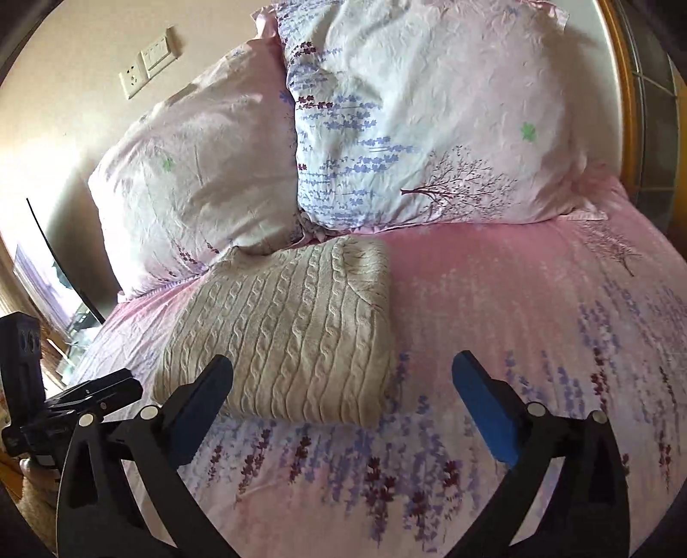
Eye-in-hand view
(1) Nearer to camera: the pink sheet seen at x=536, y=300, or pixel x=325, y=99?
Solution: Pretty sure it's the pink sheet seen at x=536, y=300.
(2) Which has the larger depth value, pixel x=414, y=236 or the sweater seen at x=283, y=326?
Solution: The more distant is pixel x=414, y=236.
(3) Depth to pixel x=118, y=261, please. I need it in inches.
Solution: It's 16.5in away.
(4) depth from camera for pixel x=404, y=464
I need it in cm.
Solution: I'd say 14.1cm.
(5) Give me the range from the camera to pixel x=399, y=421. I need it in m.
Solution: It's roughly 0.167m from the lens.
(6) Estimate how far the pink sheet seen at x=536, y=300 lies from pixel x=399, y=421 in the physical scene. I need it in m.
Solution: ~0.171m
